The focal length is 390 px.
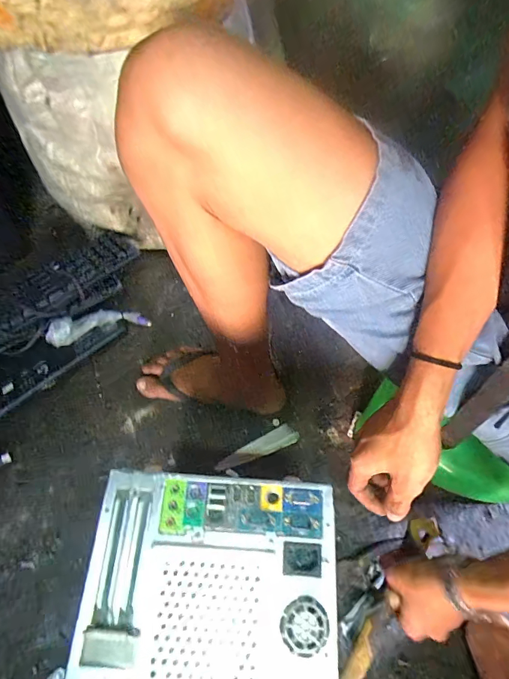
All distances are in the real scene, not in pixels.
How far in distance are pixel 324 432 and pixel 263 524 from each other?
1.109 feet

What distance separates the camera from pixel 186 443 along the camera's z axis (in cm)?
62.7

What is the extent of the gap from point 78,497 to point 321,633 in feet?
1.477

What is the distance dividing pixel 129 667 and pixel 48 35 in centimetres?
55.3

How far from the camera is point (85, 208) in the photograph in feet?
2.421

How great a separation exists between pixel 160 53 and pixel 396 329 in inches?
11.36

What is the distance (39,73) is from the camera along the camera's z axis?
508 millimetres

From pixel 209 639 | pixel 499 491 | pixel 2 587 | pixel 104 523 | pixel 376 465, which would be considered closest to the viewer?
pixel 209 639

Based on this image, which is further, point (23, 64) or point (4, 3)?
point (23, 64)

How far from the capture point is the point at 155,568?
1.024 ft

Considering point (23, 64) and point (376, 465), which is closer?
point (376, 465)

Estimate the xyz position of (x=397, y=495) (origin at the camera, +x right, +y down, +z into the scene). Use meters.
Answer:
(0.130, 0.142, 0.354)

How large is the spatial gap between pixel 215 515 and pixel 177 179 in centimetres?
27.5

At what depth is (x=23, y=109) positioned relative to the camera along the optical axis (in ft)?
1.882

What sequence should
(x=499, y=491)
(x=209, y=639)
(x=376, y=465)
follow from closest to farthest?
(x=209, y=639) → (x=376, y=465) → (x=499, y=491)

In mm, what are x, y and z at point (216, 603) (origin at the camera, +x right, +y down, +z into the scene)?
(-29, 205, 303)

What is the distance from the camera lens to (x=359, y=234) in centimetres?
32.3

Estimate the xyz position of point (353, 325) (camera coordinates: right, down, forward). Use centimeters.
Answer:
(9.7, -1.4, 38.4)

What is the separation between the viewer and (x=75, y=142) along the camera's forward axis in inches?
24.21

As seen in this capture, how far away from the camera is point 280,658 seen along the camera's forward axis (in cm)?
28.7

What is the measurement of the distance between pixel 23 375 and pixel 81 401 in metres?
0.103

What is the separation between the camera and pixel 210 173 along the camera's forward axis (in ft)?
0.970

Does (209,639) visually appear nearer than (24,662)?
Yes
